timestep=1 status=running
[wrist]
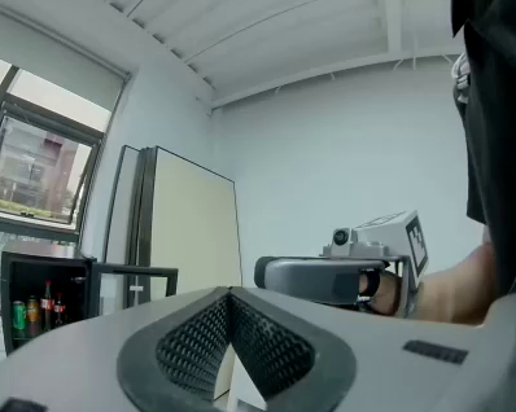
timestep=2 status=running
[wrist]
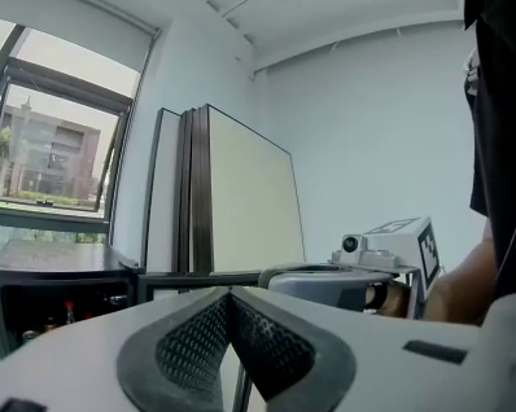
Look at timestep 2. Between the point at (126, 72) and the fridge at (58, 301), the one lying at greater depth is the point at (126, 72).
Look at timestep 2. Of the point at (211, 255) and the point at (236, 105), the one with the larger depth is the point at (236, 105).
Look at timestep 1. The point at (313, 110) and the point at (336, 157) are 0.51 meters apart.
